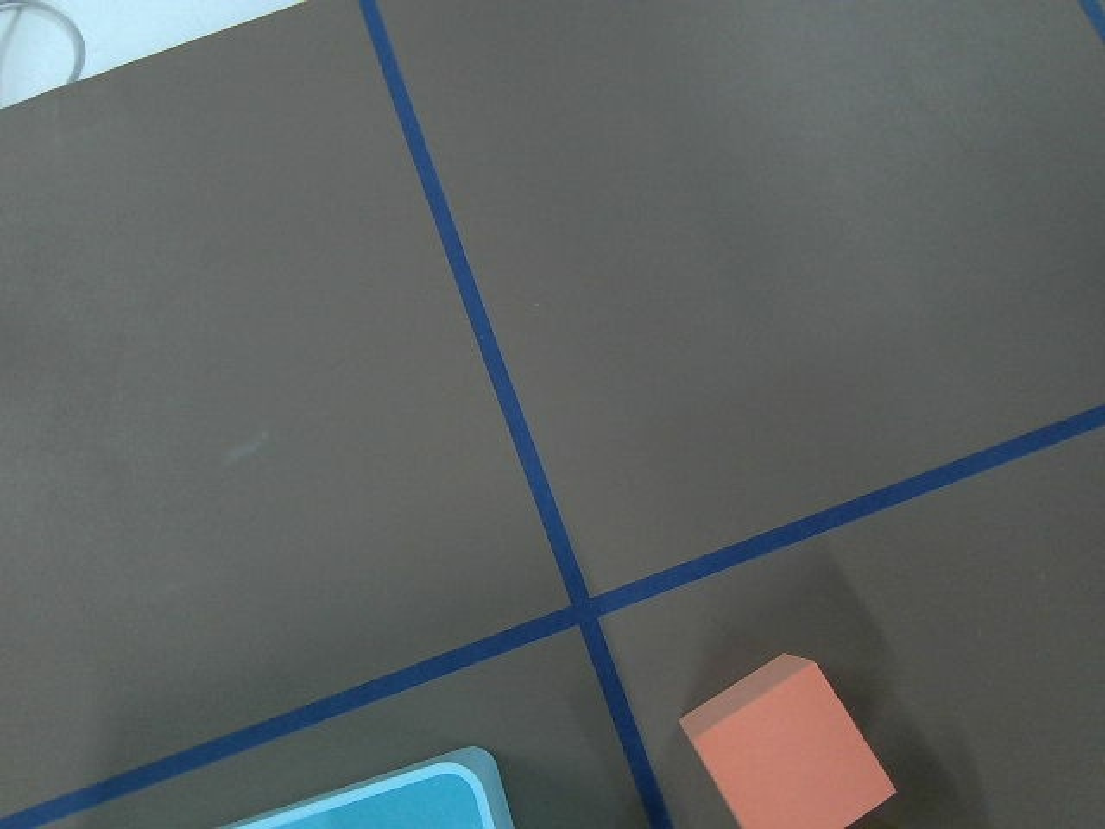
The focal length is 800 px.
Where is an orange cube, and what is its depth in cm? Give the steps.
Pixel: (781, 746)
Opposite edges: (724, 796), (850, 717)
Span in the image = sqrt((850 - 724)^2 + (796 - 717)^2) = 149 px
Actual span ≈ 6.4 cm
Distance from the camera = focal length * actual span / span in the image = 800 * 6.4 / 149 = 34.4 cm
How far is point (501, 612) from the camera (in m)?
0.42
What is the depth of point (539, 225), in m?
0.46
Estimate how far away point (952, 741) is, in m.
0.40
